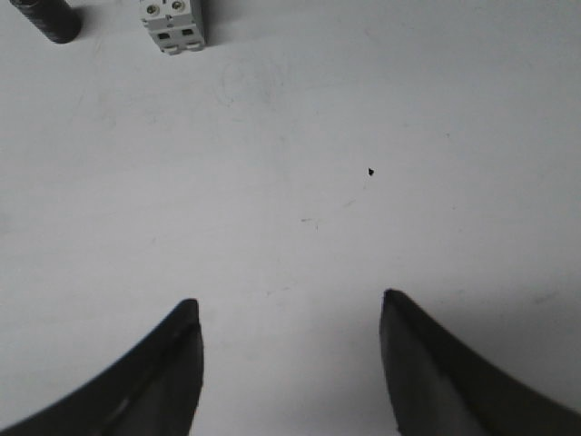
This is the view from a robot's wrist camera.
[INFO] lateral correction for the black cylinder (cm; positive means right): -17.5
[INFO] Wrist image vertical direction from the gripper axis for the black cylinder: up
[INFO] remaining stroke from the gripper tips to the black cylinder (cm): 25.5
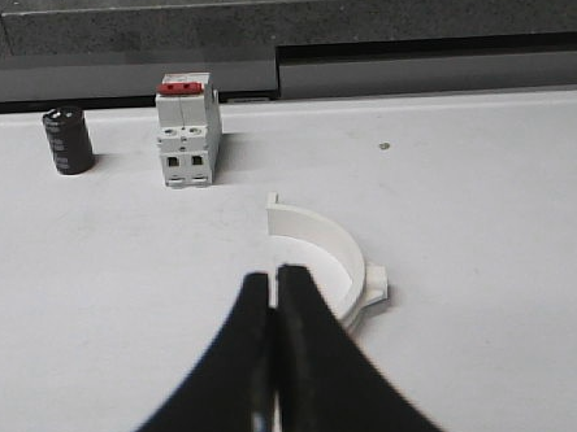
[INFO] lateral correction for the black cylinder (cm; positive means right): -15.6
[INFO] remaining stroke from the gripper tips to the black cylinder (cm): 34.5
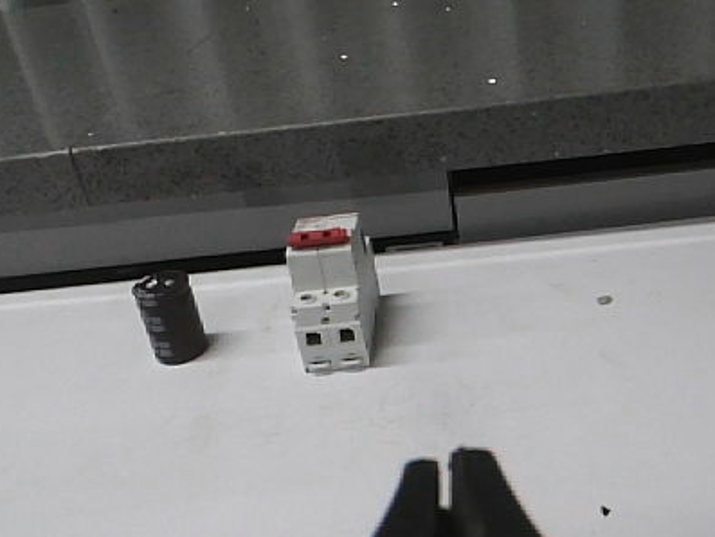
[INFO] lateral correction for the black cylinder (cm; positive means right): -15.3
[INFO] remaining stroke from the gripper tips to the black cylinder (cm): 34.2
